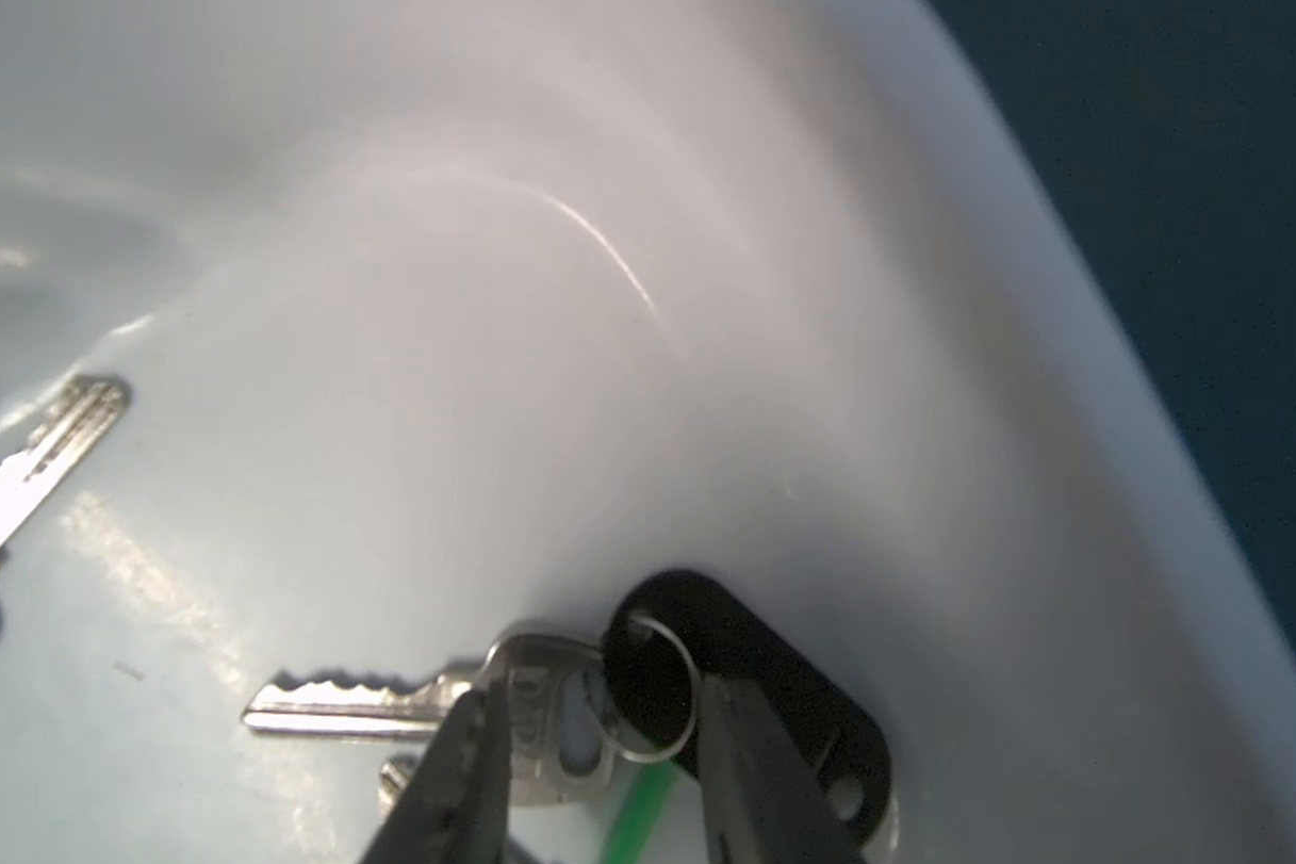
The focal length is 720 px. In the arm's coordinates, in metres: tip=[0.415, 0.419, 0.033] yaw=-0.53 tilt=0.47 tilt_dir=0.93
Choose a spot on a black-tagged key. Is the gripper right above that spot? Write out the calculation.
Black-tagged key: at (733, 642)
Spot straight below the gripper: (627, 738)
Error right in the image ≈ 0.014 m
Error up in the image ≈ 0.013 m
Image right, in the arm's axes = (cos(yaw), sin(yaw)) = (cos(-0.53), sin(-0.53)) = (0.863, -0.506)
Image up, in the arm's axes = (-sin(yaw), cos(yaw)) = (0.506, 0.863)
Move = error right * image right + error up * image up = 0.014 * (0.863, -0.506) + 0.013 * (0.506, 0.863) = (0.019, 0.004) m
Goal = tip + move = (0.415, 0.419) + (0.019, 0.004) = (0.434, 0.423) m
Distance to move = sqrt(0.019^2 + 0.004^2) = 0.019 m
Lined up (within 0.02 m)? 0.019 < 0.02, so yes
